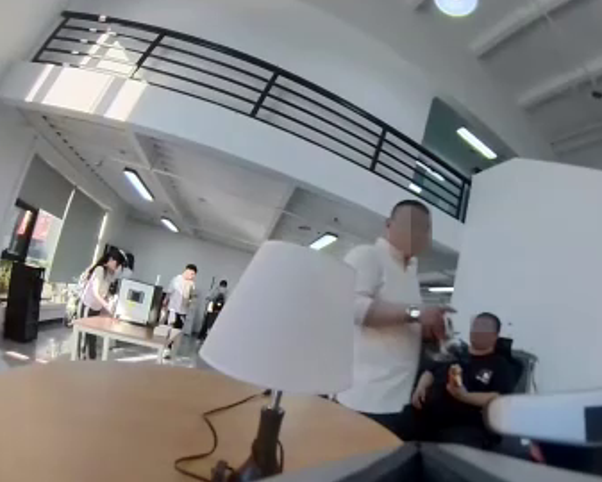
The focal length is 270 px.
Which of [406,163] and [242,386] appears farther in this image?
[406,163]

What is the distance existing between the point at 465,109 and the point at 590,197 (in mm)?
2528

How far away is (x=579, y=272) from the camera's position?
4.763 feet

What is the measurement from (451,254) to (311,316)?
3.754 m

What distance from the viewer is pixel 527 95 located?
339.7 centimetres

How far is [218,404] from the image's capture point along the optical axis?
655mm

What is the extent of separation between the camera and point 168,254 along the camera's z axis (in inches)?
250.41

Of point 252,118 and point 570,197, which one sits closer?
point 570,197

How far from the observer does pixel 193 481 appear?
0.309 meters

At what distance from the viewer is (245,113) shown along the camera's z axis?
298.8cm

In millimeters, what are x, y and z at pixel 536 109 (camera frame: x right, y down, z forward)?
(3698, -2618, 3445)

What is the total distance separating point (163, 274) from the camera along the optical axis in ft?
20.561

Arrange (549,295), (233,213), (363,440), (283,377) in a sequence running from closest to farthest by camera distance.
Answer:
(283,377), (363,440), (549,295), (233,213)

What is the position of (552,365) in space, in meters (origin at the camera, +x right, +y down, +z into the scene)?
(1.983, 0.929, 1.347)

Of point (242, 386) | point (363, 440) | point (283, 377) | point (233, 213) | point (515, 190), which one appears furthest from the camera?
point (233, 213)

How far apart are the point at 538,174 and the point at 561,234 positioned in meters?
0.930

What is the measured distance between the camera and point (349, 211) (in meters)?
3.483

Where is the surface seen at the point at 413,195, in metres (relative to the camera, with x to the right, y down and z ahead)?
(1.310, -0.603, 3.123)

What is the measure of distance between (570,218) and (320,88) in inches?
122.38

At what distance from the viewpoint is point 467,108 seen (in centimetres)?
353.2

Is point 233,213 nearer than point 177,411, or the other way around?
point 177,411

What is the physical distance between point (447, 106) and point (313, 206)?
277.0 cm

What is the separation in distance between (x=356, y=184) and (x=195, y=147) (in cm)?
166.8
